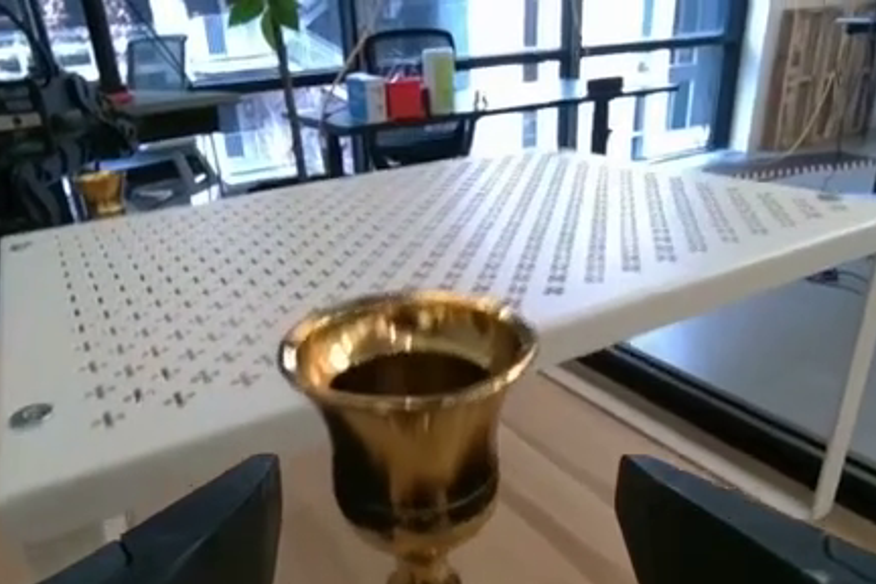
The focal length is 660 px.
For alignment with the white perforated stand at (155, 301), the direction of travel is left.
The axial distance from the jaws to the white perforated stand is 11 centimeters.
